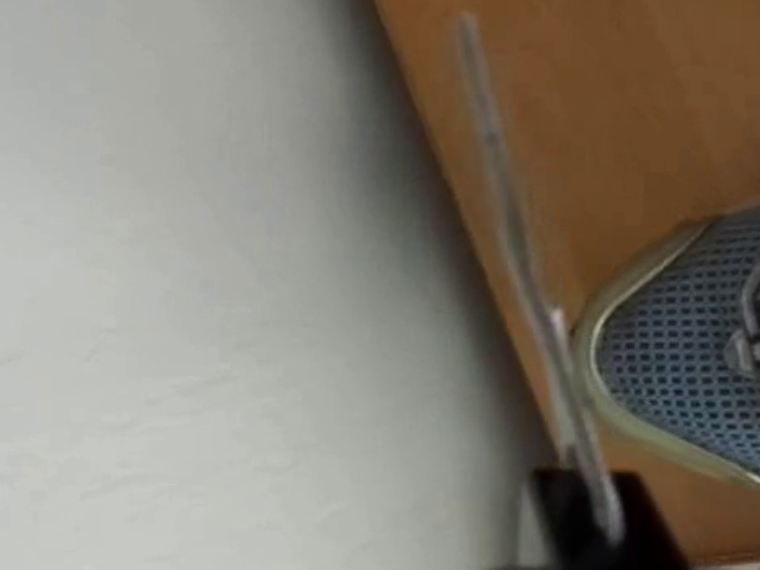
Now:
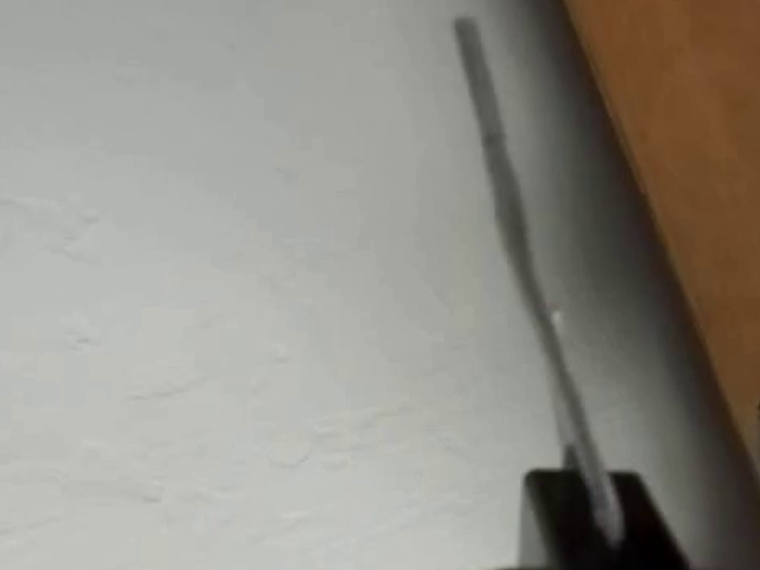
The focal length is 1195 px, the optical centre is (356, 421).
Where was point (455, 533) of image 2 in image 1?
[273, 490]
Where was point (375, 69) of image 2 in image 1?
[199, 63]
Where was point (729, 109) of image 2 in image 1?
[517, 105]
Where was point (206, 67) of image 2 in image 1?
[35, 60]
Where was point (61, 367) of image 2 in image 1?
out of view
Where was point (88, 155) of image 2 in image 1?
out of view
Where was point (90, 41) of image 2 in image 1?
out of view
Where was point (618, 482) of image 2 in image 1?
on the gripper
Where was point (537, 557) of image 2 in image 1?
on the gripper
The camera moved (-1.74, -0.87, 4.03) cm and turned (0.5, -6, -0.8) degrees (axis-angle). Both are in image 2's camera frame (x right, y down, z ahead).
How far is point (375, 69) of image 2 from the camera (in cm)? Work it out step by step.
In image 1: (199, 63)
Lens distortion: small
Corrected for the turn = (199, 63) rotated by (-0.5, 6, 0.8) degrees = (330, 76)
Shift in x = 330 - 375 = -45 px
Pixels from centre = 330 - 356 = -26 px
Depth = (focal length × move right - pixels from centre × move ahead) / shift = (1195 × (-1.74) - (-26) × 4.03) / (-45) = (-2079.3 - (-104.78)) / (-45) = -1974.52 / (-45) = 43.9 cm
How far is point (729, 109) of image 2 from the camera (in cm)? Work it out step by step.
In image 1: (517, 105)
Lens distortion: small
Corrected for the turn = (517, 105) rotated by (-0.5, 6, 0.8) degrees = (651, 113)
Shift in x = 651 - 729 = -78 px
Pixels from centre = 651 - 356 = 295 px
Depth = (focal length × move right - pixels from centre × move ahead) / shift = (1195 × (-1.74) - 295 × 4.03) / (-78) = (-2079.3 - 1188.85) / (-78) = -3268.15 / (-78) = 41.9 cm
